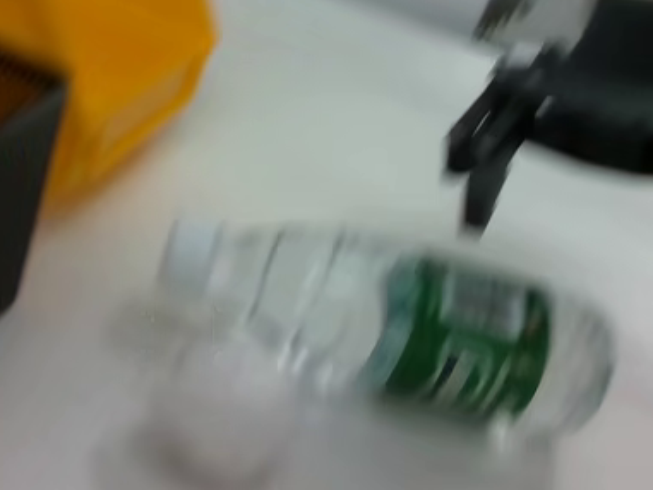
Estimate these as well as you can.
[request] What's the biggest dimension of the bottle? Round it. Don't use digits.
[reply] Seven inches
